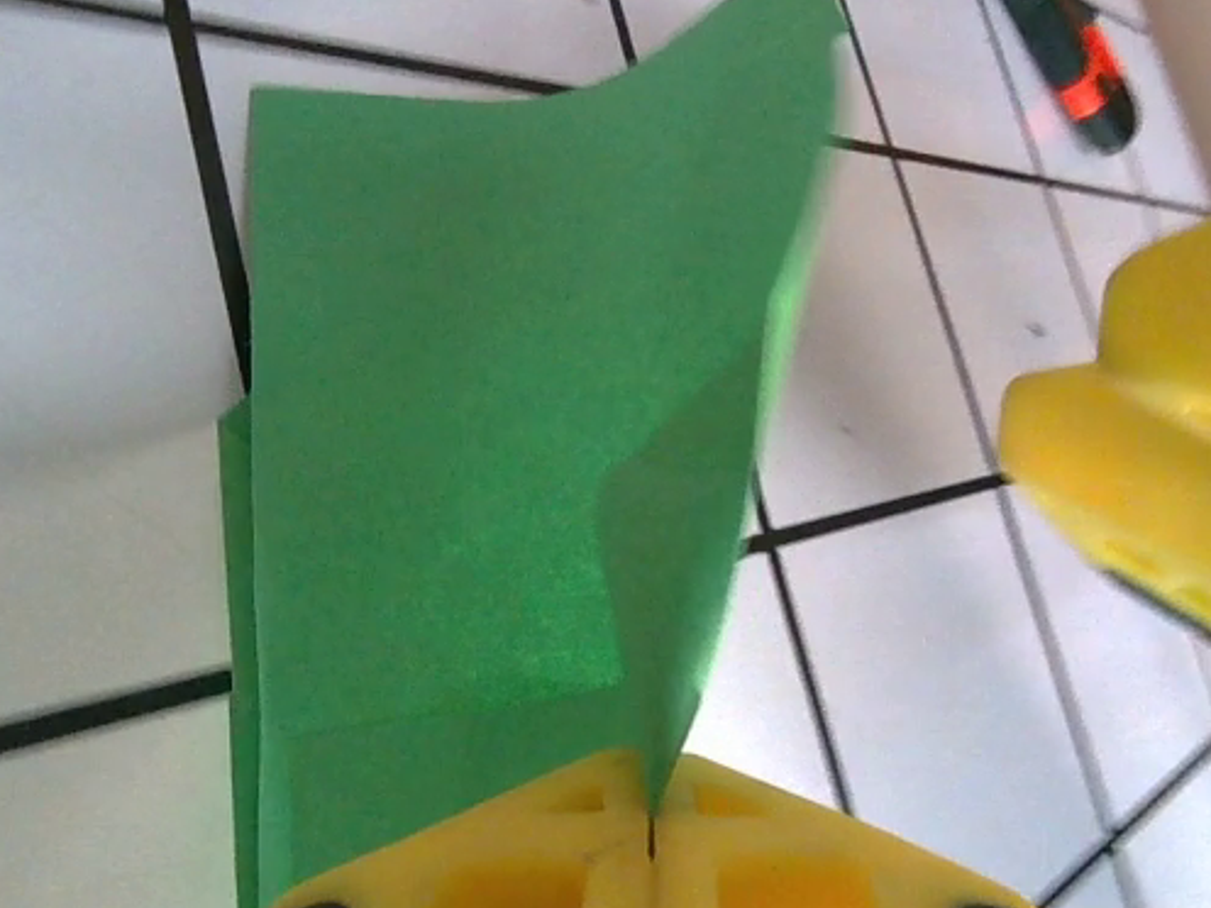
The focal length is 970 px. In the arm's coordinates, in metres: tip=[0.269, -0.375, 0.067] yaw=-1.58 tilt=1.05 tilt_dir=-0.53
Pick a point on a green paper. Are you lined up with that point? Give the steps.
Green paper: at (523, 301)
Spot straight below the gripper: (368, 816)
Offset right in the image ~ -0.001 m
Offset up in the image ~ 0.067 m
Image right, in the arm's axes = (cos(yaw), sin(yaw)) = (cos(-1.58), sin(-1.58)) = (-0.009, -1.000)
Image up, in the arm's axes = (-sin(yaw), cos(yaw)) = (1.000, -0.009)
Move = offset right * image right + offset up * image up = -0.001 * (-0.009, -1.000) + 0.067 * (1.000, -0.009) = (0.067, 0.000) m
Goal = tip + move = (0.269, -0.375) + (0.067, 0.000) = (0.336, -0.375) m
Length of the move = sqrt(0.067**2 + 0.000**2) = 0.067 m
Lined up (within 0.02 m)? 0.067 >= 0.02, so no
